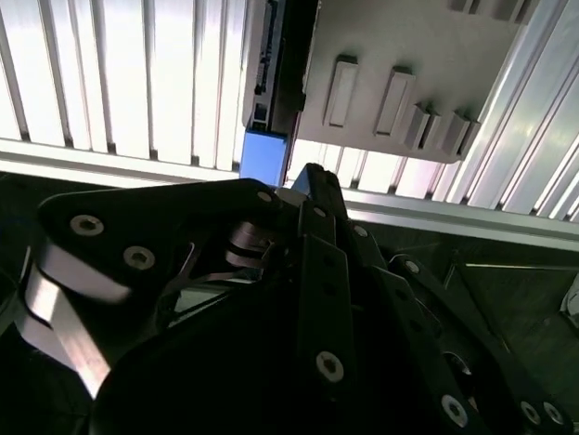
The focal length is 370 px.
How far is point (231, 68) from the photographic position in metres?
0.309

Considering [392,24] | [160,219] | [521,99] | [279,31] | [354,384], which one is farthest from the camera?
[521,99]

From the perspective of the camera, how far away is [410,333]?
0.258 feet

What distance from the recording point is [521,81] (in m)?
0.312

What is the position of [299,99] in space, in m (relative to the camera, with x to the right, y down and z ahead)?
(0.005, -0.055, 0.170)

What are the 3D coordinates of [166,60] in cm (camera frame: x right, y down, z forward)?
(-10.3, -13.2, 30.6)

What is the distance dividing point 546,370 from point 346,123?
1.995m

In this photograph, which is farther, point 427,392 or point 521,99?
point 521,99

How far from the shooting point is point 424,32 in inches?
11.24

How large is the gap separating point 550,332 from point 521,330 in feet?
0.465

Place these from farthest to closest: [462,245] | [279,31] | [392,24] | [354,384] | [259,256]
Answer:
[462,245] → [392,24] → [279,31] → [259,256] → [354,384]

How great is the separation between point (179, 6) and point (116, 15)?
0.051 m

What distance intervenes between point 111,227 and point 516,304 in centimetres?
172.3

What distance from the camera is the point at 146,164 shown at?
1.179ft

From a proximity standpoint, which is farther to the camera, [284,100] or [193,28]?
[193,28]

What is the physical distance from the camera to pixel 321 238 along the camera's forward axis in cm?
10.7

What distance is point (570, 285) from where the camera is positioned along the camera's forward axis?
142.8cm

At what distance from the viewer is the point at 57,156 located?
0.355 metres

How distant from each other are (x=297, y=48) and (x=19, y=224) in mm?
1645

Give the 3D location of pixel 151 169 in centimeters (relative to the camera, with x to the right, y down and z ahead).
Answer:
(-13.7, -4.8, 36.4)

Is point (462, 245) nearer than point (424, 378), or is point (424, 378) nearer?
point (424, 378)

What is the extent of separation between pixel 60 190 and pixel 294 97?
56.61 inches

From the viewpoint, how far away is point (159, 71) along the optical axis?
31.0cm
